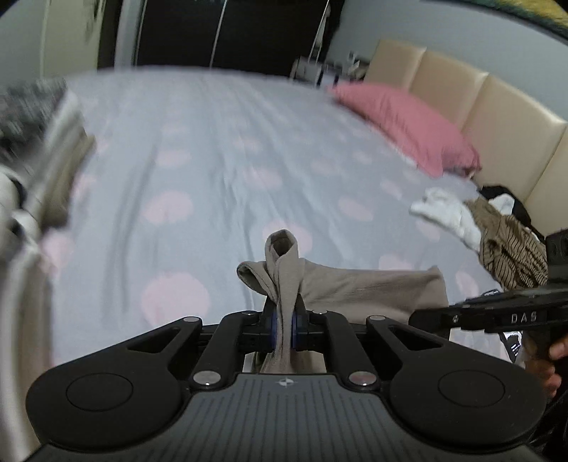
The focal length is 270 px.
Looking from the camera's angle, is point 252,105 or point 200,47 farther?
point 200,47

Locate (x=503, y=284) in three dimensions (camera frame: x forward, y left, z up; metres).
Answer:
(0.448, -0.502, -0.114)

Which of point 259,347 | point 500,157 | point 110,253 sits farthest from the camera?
point 500,157

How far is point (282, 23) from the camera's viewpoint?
6.388ft

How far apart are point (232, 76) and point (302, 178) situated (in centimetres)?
109.2

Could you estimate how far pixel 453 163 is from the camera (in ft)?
2.990

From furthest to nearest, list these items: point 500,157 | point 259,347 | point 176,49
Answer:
point 176,49 > point 500,157 > point 259,347

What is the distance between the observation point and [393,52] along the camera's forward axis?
53.78 inches

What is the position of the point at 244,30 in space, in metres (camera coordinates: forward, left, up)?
(1.906, 0.397, 1.903)

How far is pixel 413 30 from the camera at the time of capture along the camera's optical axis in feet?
4.136

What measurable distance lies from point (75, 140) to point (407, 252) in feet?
2.101

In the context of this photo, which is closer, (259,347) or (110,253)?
(259,347)

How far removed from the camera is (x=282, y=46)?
212.4 centimetres

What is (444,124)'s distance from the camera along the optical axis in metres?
0.954

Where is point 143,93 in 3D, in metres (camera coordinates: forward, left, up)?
(0.734, 0.505, 0.495)

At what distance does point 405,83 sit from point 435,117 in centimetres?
55.5

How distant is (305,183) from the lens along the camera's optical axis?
50.9cm

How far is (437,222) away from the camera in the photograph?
1.791 ft

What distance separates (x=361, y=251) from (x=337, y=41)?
105.84 inches

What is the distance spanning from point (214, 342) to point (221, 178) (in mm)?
398

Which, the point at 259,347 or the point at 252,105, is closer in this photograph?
the point at 259,347

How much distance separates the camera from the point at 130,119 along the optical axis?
550mm

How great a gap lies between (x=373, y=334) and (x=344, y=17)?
2.972 metres
